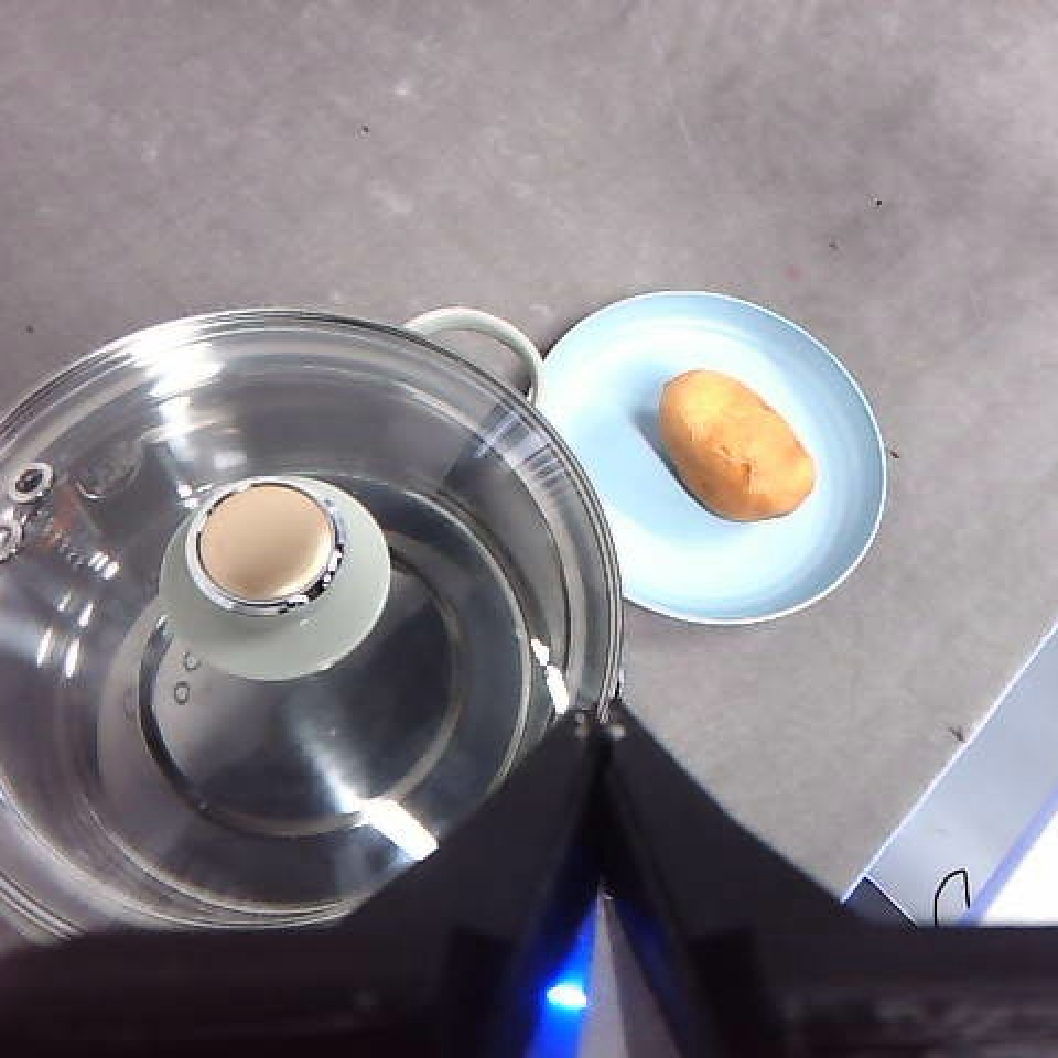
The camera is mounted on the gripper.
the depth move for the lid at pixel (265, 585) to reach the potato, relative to the camera, is farther
Carrying the plate at pixel (702, 567) to the lid means a horizontal move to the left in the frame.
For it to be horizontally centred in the picture, the potato would have to travel to the left.
